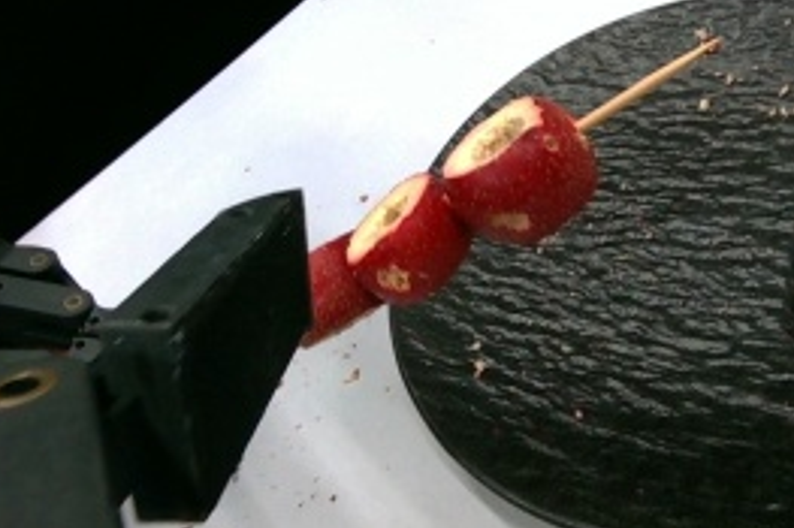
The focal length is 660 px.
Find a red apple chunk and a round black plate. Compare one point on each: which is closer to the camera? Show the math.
Red apple chunk: at (520, 170), depth ≈ 13.0 cm
Round black plate: at (620, 396), depth ≈ 18.5 cm
Comparison: 13.0 < 18.5
Closer to the camera: red apple chunk
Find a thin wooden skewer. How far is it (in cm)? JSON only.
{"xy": [710, 43], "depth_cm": 25.5}
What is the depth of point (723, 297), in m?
0.194
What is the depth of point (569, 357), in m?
0.201
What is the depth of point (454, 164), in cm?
14.2
